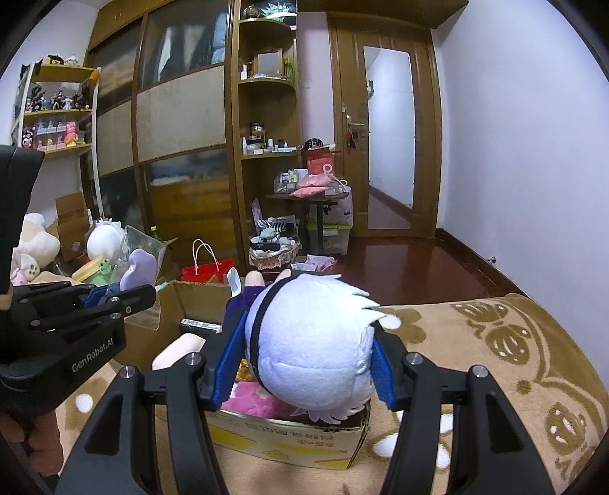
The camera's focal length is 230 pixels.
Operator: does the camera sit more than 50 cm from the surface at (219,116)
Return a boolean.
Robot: true
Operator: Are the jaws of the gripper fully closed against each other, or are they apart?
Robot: Apart, with a plush toy between them
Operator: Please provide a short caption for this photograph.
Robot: Robotic gripper holding a white plush toy
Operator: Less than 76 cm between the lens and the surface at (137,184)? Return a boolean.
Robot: false
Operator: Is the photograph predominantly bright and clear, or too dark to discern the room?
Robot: Bright and clear
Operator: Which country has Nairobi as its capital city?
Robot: Kenya
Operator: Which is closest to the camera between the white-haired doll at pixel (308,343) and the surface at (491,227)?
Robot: white-haired doll at pixel (308,343)
